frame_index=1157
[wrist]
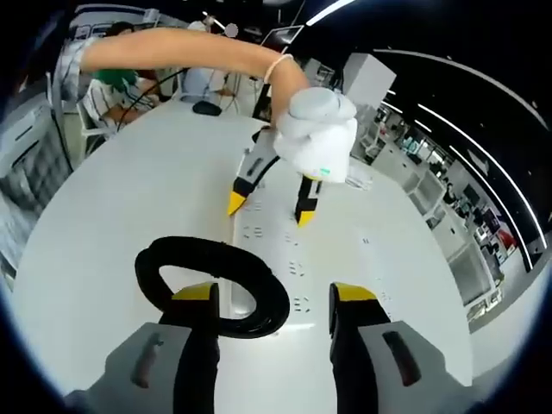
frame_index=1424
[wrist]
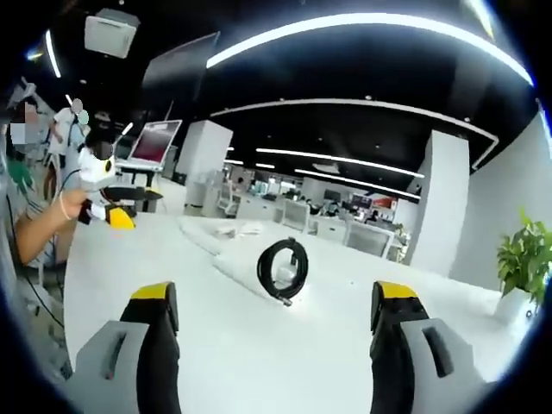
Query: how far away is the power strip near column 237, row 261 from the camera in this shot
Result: 15.5 inches
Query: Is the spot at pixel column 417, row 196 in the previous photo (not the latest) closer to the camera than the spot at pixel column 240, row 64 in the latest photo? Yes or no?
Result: Yes
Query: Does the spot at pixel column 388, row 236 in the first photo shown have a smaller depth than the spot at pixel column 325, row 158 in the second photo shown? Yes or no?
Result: Yes
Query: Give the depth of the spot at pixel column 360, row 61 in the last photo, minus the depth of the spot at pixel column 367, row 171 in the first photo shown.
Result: 33.1 inches
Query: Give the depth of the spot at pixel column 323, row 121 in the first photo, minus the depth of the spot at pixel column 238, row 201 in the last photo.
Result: -136.1 inches
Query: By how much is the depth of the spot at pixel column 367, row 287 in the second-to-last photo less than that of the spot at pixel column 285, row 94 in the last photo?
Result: 104.0 inches
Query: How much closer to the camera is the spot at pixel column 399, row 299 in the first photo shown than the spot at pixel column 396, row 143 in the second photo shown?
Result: 109.8 inches
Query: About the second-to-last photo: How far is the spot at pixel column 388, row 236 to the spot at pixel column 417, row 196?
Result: 79.5 inches
